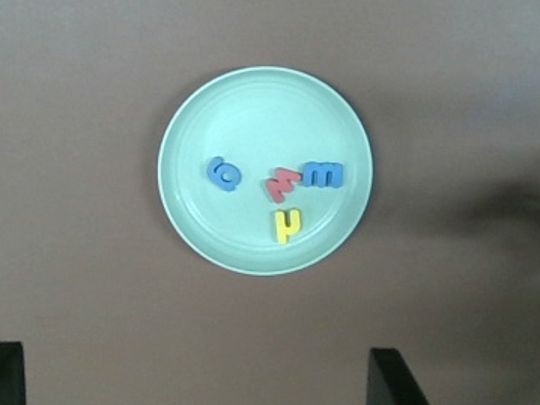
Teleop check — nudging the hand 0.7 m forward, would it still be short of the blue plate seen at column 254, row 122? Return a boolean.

false

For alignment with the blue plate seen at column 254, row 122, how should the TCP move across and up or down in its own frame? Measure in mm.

right: 29 mm, up: 59 mm

